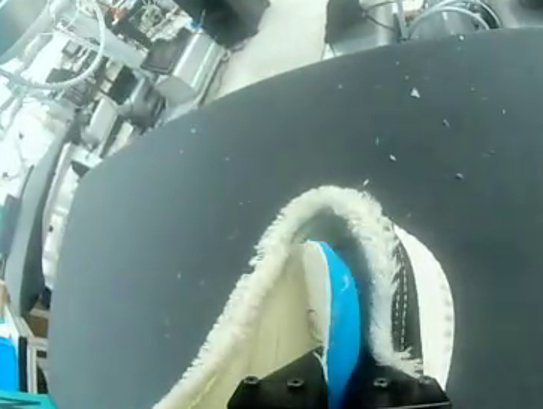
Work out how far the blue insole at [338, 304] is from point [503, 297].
0.072 m
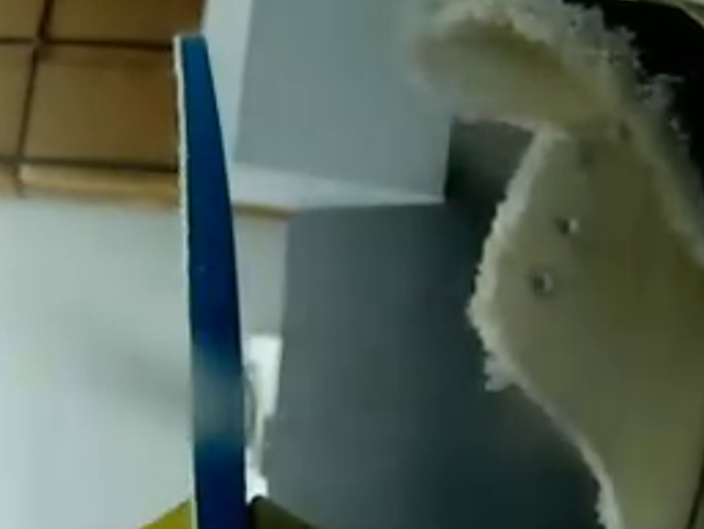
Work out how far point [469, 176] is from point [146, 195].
1.206 m
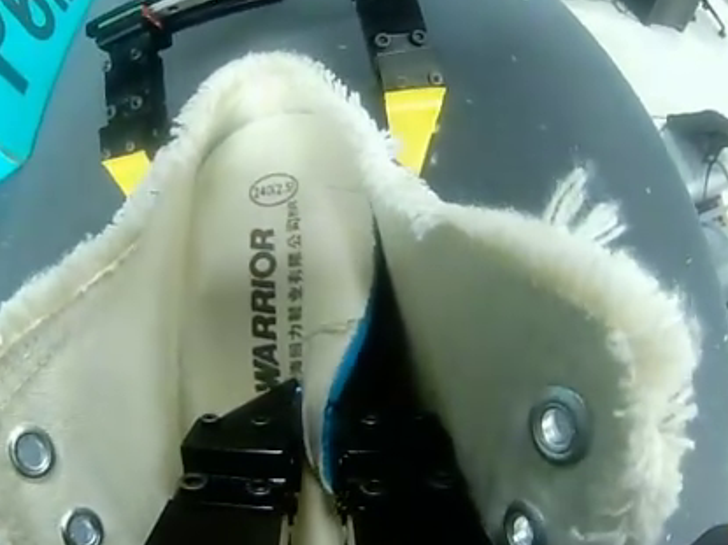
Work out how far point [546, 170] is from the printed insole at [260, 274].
0.121 m
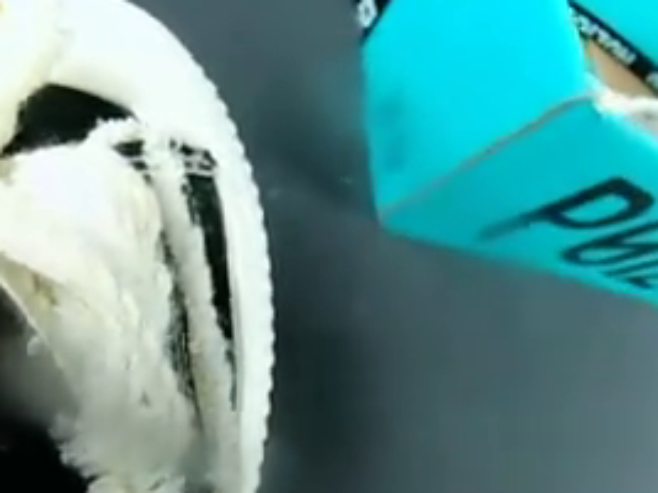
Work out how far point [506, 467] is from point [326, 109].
0.236 m
